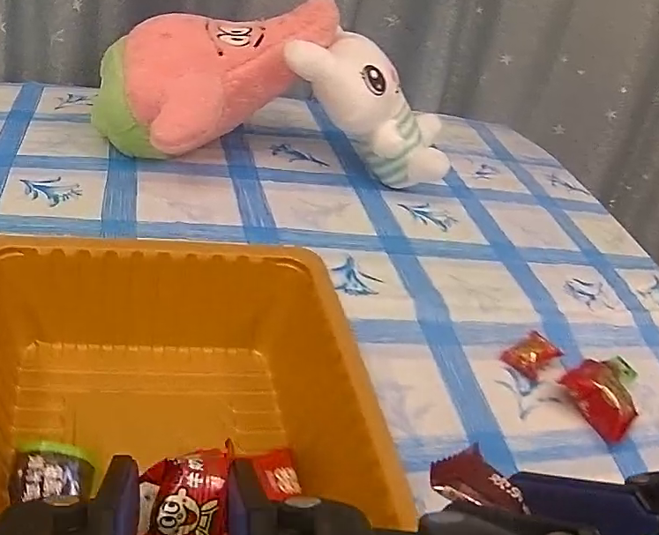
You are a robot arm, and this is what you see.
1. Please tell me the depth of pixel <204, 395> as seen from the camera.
Approximately 0.388 m.
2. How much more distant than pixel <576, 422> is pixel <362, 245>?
Approximately 0.116 m.
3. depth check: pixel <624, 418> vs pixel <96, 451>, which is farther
I think pixel <624, 418>.
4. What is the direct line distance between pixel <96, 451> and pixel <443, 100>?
They're about 0.752 m apart.
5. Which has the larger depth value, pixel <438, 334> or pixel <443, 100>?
Pixel <443, 100>, it's more distant.
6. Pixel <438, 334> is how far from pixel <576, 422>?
approx 0.125 m
